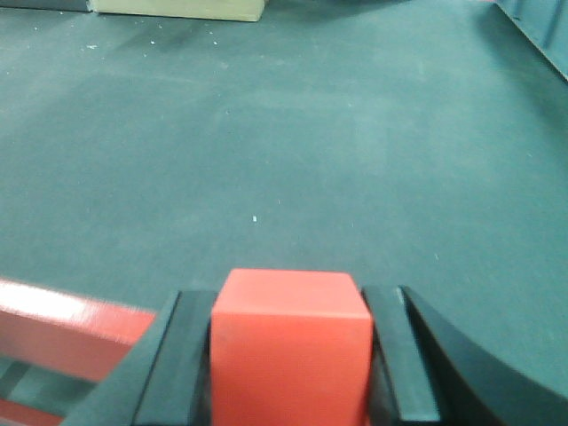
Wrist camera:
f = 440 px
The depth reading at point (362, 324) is 4 inches.
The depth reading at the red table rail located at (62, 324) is 15 inches.
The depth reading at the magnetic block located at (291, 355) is 4 inches.
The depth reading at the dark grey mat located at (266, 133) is 27 inches.
